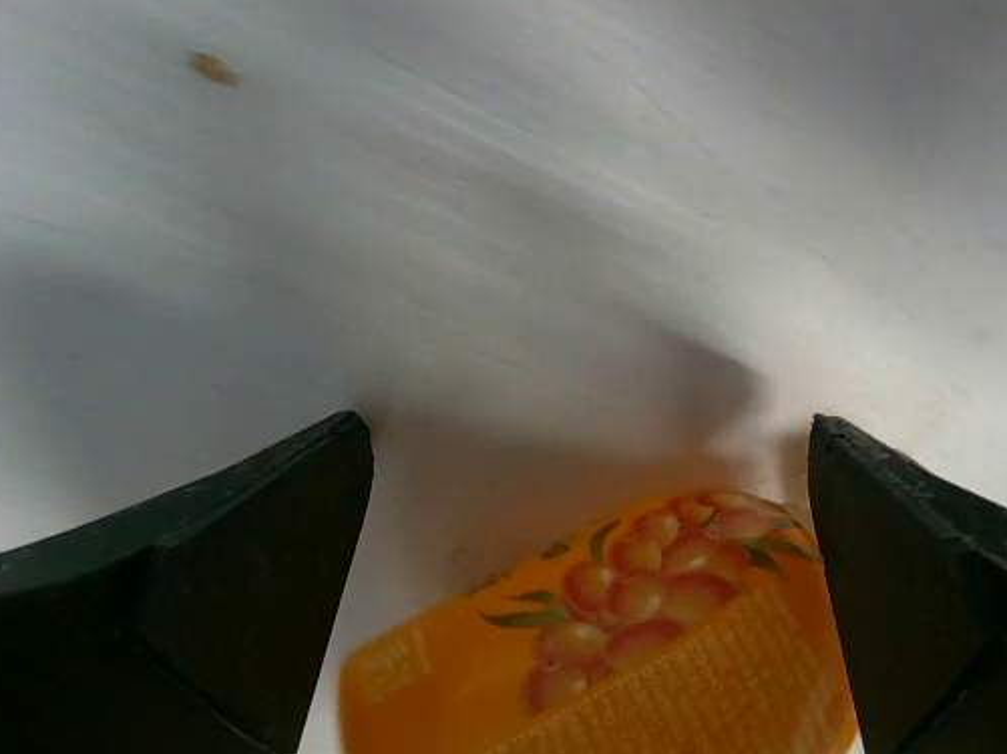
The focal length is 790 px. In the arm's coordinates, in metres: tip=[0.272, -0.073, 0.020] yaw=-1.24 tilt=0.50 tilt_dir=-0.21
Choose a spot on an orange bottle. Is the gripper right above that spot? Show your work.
Orange bottle: at (650, 672)
Where the gripper would land: (573, 405)
Gap right in the image ≈ 0.001 m
Gap up in the image ≈ -0.022 m
Image right, in the arm's axes = (cos(yaw), sin(yaw)) = (cos(-1.24), sin(-1.24)) = (0.325, -0.946)
Image up, in the arm's axes = (-sin(yaw), cos(yaw)) = (0.946, 0.325)
Move = gap right * image right + gap up * image up = 0.001 * (0.325, -0.946) + (-0.022) * (0.946, 0.325) = (-0.020, -0.008) m
Target = tip + move = (0.272, -0.073) + (-0.020, -0.008) = (0.252, -0.081) m
Length of the move = sqrt((-0.020)^2 + (-0.008)^2) = 0.022 m
Lined up (within 0.02 m)? 0.022 >= 0.02, so no
